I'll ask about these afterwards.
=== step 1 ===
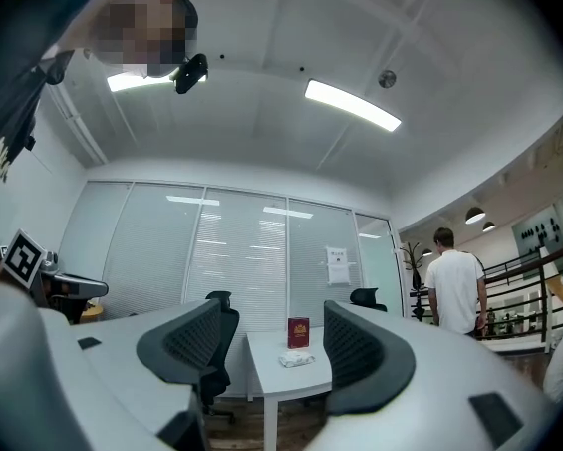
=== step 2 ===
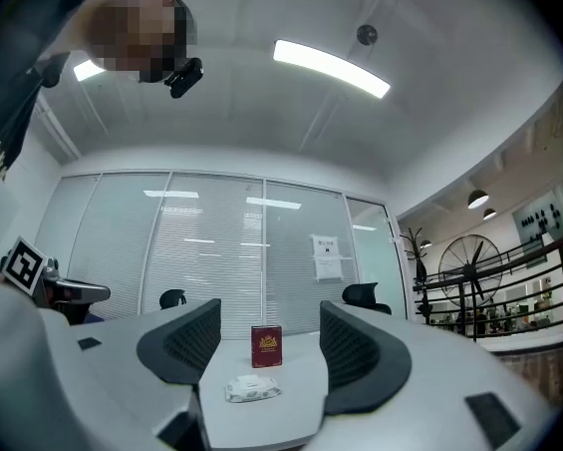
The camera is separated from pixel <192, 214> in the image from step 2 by 1.31 m.
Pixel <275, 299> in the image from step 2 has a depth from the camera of 1.23 m.
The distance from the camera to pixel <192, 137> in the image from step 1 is 2.01 m.
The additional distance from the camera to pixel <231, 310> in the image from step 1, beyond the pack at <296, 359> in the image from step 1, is 0.38 m.
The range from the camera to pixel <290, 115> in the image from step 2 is 2.03 m.
